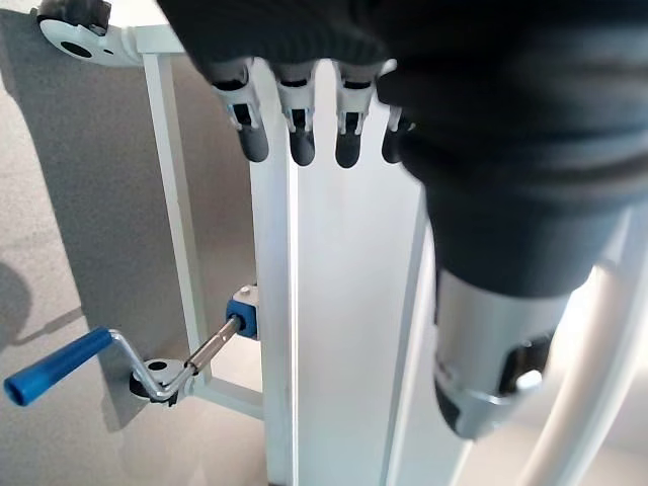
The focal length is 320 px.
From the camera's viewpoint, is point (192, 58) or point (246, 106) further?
point (246, 106)

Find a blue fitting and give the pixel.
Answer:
(242,309)

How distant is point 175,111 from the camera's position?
0.506m

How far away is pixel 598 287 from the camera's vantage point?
0.232 meters

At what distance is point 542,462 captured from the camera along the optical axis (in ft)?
1.008

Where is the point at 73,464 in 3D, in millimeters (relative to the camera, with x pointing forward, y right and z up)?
(588, -472, -375)

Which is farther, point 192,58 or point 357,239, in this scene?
point 357,239

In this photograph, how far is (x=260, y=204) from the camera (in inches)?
12.66

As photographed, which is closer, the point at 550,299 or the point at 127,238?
the point at 550,299

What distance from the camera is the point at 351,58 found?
65 millimetres

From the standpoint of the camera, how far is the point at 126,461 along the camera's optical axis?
0.703 meters

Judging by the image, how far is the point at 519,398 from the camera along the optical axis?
0.065 m

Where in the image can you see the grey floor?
(41, 203)

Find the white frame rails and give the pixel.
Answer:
[271, 303]

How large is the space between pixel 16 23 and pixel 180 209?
1.005ft

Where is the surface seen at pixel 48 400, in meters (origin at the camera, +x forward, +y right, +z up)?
(0.529, -0.465, -0.230)

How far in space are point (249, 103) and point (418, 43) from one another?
0.329ft

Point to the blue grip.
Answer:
(55, 366)

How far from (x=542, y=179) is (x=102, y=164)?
0.677 meters

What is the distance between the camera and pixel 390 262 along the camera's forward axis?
259mm

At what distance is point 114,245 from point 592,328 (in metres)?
0.702
